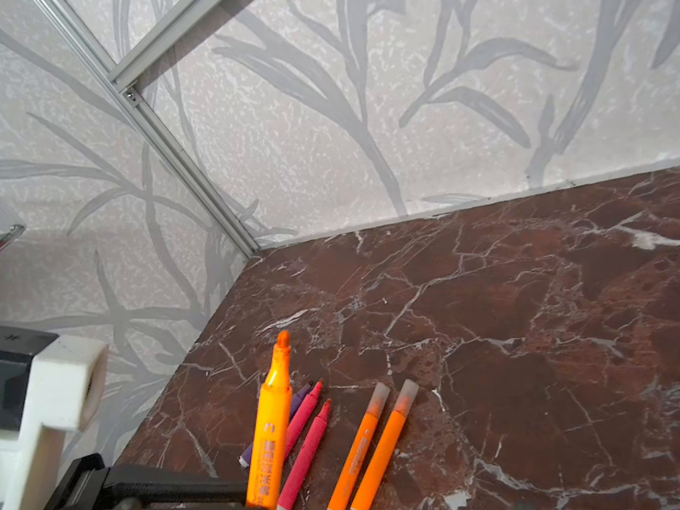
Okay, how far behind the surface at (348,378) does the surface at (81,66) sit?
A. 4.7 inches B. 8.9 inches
B. 8.9 inches
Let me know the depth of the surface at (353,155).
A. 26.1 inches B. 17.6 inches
A. 26.1 inches
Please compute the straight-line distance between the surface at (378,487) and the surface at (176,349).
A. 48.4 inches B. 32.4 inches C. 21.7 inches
C. 21.7 inches
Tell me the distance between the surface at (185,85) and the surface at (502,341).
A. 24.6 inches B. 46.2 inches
A. 24.6 inches
